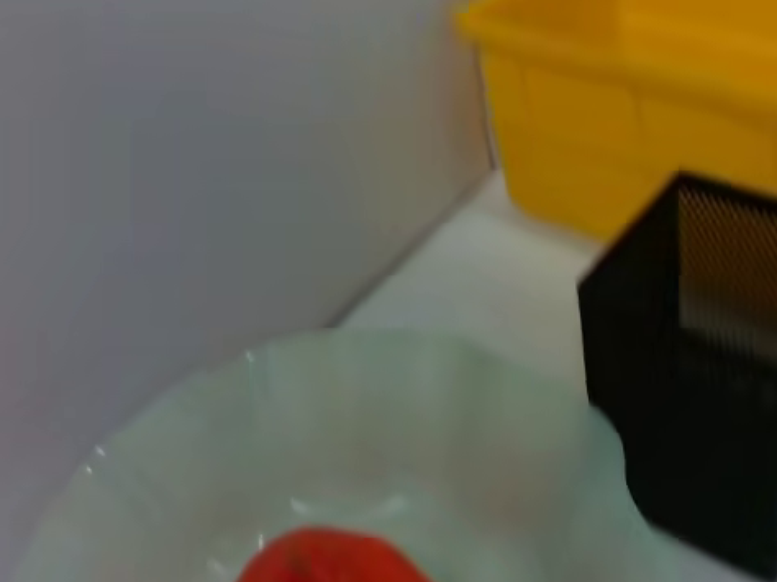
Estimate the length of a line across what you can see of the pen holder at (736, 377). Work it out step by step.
Physical span ~ 13.0 cm
Edge pixels: (666, 532), (762, 195)
Span in the image = sqrt((762 - 666)**2 + (532 - 195)**2) = 350 px
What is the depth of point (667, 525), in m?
0.372
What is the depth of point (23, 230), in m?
0.345
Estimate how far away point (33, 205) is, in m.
0.345
